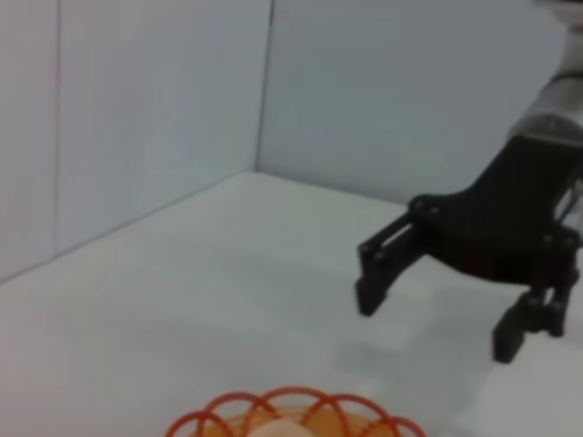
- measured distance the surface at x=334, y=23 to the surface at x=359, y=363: 475 mm.
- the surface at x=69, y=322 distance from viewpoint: 596 mm.
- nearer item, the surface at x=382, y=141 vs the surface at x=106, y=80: The surface at x=106, y=80.
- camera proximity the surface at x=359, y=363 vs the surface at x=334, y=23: The surface at x=359, y=363.
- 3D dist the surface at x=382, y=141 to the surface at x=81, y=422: 566 mm.
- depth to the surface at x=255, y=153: 1011 mm.
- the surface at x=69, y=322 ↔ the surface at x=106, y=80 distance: 212 mm.
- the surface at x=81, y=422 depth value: 488 mm.
